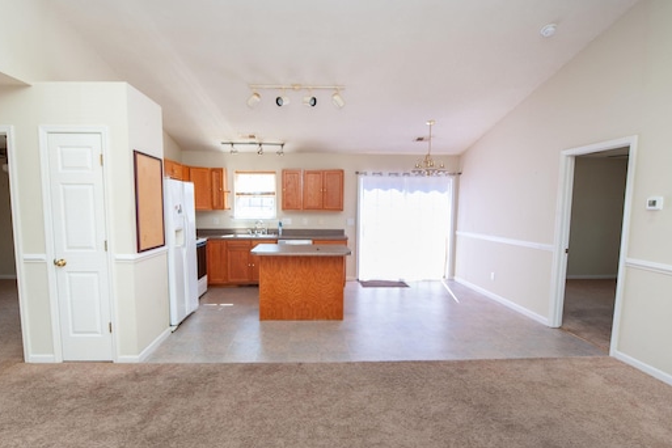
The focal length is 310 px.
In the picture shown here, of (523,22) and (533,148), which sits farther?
(533,148)

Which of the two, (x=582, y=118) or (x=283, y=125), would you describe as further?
(x=283, y=125)

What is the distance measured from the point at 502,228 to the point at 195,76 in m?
4.85

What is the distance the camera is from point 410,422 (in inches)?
83.1

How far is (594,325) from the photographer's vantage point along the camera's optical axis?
4087 mm

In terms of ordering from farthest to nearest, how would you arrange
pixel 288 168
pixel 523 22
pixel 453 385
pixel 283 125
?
pixel 288 168
pixel 283 125
pixel 523 22
pixel 453 385

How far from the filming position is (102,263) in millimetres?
2707

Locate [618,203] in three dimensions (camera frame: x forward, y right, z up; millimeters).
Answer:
(6836, 5773, 391)

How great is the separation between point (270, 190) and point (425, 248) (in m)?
3.41

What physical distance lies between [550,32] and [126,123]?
4.14 meters

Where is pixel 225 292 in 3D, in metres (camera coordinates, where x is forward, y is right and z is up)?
(5.27, -1.94, -1.21)

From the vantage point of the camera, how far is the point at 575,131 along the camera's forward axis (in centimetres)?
378

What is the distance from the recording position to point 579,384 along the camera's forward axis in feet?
8.86

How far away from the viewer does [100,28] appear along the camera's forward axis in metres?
3.11

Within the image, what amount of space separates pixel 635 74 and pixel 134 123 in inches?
185

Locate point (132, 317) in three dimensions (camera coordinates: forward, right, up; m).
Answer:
(2.76, -1.91, -0.88)

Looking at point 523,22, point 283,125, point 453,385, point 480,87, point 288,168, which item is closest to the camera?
point 453,385

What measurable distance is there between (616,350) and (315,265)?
10.6 ft

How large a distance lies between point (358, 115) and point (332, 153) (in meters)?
1.61

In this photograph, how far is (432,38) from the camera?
3.35 metres

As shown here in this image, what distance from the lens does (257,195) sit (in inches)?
246

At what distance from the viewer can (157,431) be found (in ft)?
6.28

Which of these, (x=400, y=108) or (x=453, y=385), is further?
(x=400, y=108)
